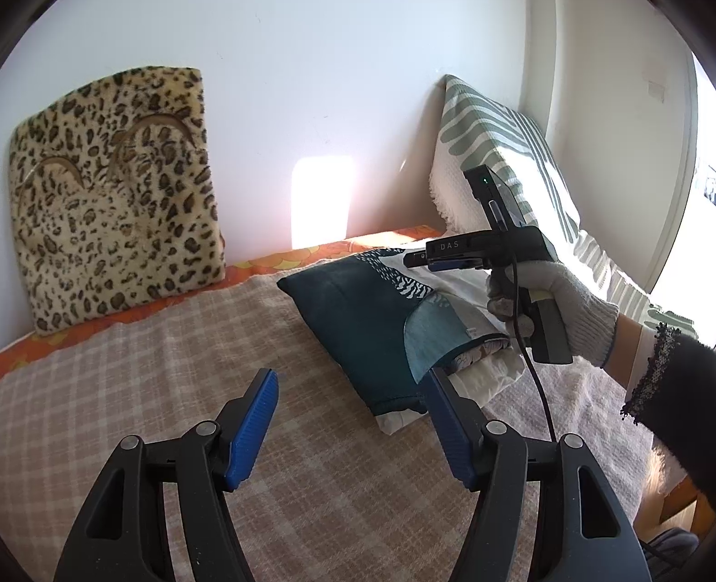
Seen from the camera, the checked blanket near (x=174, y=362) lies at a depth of 24 centimetres.
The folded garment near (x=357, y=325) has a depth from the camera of 24 centimetres.
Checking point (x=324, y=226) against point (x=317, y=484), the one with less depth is point (x=317, y=484).
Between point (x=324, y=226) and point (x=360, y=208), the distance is 10 centimetres.
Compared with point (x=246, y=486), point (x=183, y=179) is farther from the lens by 15 centimetres.
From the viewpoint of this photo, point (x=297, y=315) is 33 centimetres away.
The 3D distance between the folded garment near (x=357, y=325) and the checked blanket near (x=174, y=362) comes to 20 centimetres.
